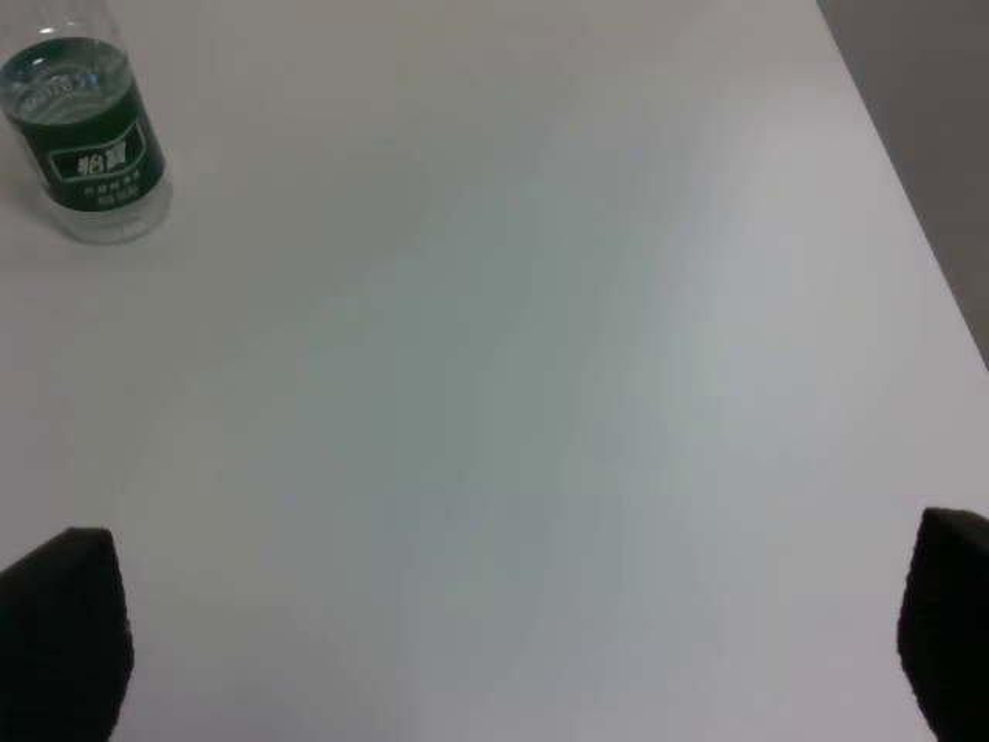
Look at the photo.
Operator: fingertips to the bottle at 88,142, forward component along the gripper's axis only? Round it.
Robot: around 0.32 meters
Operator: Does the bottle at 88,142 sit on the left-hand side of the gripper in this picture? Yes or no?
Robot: yes
